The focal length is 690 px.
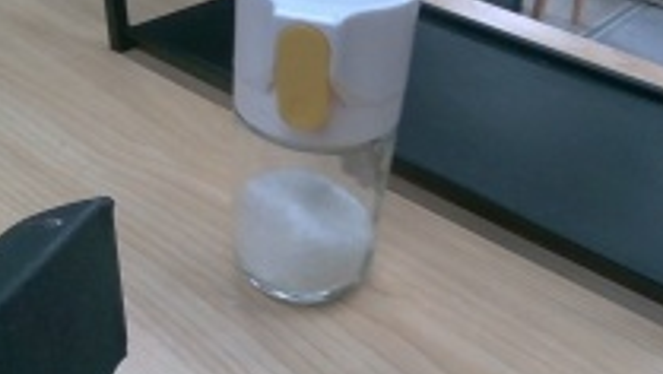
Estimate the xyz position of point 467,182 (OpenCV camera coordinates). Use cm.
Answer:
(6.8, -0.2, 33.8)

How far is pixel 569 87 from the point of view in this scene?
439mm

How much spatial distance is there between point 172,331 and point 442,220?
13.9 cm

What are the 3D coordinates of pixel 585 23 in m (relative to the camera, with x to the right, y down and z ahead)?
(0.862, -0.554, 2.298)

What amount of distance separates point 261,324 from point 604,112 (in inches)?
10.34

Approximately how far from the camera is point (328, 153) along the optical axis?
23.0 cm

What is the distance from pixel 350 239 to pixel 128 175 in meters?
0.134

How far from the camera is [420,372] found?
10.12 inches

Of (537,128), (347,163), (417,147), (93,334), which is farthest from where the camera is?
(537,128)

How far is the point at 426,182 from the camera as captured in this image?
0.358 metres

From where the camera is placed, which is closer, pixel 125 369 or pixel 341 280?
pixel 125 369

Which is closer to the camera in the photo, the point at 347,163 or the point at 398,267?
the point at 347,163

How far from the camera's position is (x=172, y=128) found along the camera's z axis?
1.241 ft

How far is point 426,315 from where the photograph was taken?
0.281 meters

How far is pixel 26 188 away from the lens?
32.6 cm

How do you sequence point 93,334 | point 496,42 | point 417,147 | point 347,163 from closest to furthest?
point 93,334 < point 347,163 < point 417,147 < point 496,42

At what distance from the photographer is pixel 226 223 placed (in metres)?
0.318

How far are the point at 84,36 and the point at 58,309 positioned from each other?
41.6 cm

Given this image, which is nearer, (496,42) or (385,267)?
(385,267)

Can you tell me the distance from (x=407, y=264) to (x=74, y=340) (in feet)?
0.760

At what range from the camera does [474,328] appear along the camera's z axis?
27.7 cm

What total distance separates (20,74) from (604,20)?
7.567 ft

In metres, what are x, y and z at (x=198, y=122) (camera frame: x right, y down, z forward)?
(-0.074, -0.036, 0.386)
